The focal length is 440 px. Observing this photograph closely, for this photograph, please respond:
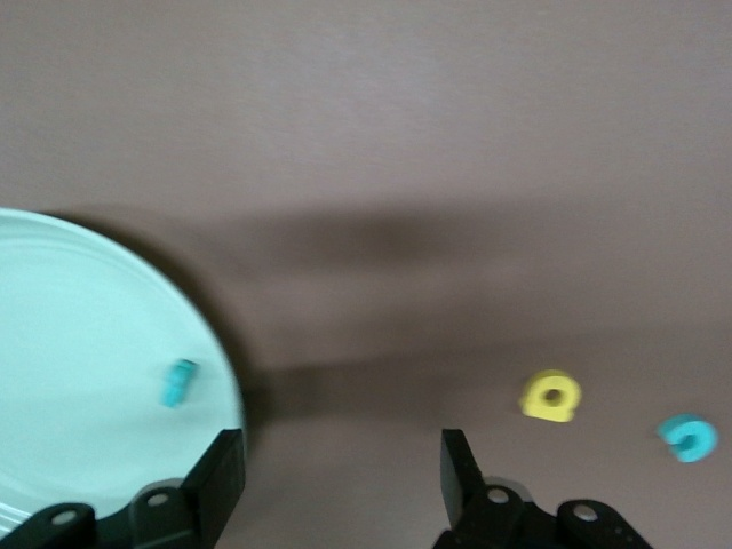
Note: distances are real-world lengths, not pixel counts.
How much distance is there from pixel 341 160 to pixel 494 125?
70 millimetres

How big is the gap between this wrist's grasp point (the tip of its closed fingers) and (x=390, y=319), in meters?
0.07

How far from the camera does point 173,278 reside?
0.21 metres

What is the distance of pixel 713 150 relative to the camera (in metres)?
0.20

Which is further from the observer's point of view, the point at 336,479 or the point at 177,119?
the point at 336,479

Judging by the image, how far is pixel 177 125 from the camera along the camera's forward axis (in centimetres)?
19.5

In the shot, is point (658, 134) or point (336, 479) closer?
point (658, 134)

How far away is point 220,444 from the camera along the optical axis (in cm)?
14.1

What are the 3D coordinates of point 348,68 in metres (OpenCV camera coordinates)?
(-0.009, -0.091, 0.190)

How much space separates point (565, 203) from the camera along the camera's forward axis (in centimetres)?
20.4

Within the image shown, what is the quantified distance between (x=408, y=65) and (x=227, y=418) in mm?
180

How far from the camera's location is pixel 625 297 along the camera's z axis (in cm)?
21.6

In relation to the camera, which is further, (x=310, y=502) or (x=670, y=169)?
(x=310, y=502)

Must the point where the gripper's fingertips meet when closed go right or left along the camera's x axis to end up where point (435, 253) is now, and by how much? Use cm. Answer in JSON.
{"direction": "right", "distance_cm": 4.1}

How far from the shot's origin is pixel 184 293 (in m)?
0.21

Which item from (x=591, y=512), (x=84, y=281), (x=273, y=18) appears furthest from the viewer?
(x=84, y=281)

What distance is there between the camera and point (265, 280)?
213mm

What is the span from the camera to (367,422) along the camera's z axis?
0.763ft

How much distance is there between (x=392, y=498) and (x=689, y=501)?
0.17m

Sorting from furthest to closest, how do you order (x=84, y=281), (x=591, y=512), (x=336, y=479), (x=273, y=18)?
(x=336, y=479) → (x=84, y=281) → (x=273, y=18) → (x=591, y=512)

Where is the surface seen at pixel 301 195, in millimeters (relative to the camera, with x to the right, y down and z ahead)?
(-31, -39, 203)

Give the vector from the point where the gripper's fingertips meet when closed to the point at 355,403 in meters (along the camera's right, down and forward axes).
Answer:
(0.003, 0.002, 0.066)

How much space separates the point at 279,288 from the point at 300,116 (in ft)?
0.26

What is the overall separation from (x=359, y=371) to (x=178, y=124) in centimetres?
14.3

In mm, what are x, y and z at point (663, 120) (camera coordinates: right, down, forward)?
(131, -71, 195)

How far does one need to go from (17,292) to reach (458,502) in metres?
0.21

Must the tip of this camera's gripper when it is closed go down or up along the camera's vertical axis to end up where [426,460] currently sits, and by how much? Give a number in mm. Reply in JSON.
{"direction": "down", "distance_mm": 35}
